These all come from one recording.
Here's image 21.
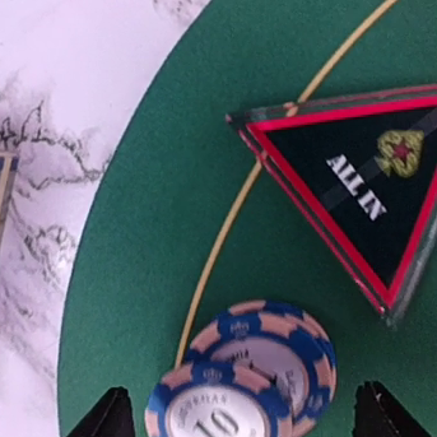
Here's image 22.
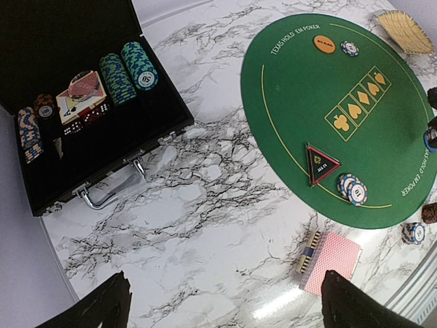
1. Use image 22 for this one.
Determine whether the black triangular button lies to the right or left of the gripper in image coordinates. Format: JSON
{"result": "right"}
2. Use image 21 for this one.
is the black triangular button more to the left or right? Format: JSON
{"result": "right"}
